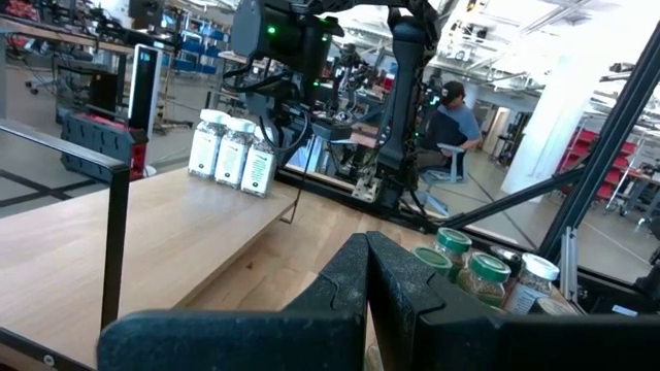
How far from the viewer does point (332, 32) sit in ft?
1.443

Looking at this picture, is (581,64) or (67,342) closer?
(67,342)

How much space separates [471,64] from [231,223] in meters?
4.521

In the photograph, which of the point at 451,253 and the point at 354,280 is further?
the point at 451,253

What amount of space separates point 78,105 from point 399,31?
354.1cm

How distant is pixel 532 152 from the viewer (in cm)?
376.1

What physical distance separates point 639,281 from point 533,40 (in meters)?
4.095

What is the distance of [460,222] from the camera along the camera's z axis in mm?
758

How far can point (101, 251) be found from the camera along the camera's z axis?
30.7 cm

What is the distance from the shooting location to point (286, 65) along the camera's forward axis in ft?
1.410

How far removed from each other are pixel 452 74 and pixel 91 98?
158.23 inches

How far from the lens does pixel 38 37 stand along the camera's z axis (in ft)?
8.276

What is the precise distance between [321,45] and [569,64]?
13.916 ft

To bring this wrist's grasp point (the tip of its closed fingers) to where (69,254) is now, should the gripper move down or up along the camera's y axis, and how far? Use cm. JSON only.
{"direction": "down", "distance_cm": 3.9}

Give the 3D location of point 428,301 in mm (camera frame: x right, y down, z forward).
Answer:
(18, 21, 61)

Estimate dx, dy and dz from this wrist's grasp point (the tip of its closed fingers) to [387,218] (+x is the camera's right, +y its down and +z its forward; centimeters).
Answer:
(11.5, 5.2, 65.4)

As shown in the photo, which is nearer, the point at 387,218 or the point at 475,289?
the point at 475,289

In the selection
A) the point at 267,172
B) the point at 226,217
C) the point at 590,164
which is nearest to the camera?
the point at 226,217

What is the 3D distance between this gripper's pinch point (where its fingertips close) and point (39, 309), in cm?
25.9

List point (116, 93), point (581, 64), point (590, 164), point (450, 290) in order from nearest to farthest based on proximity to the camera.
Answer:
1. point (450, 290)
2. point (590, 164)
3. point (116, 93)
4. point (581, 64)

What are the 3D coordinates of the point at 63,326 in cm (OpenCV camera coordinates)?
(-18.5, 9.5, 22.8)

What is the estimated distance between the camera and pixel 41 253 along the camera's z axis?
0.924 feet

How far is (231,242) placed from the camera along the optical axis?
0.390 metres

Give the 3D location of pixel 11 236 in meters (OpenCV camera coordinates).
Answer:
(-0.281, 0.043, 0.289)

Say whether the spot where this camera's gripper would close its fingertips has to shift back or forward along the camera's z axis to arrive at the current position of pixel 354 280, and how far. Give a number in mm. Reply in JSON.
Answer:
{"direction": "back", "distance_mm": 39}

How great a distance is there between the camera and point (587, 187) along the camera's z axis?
66.1 cm

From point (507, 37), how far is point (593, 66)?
976 mm
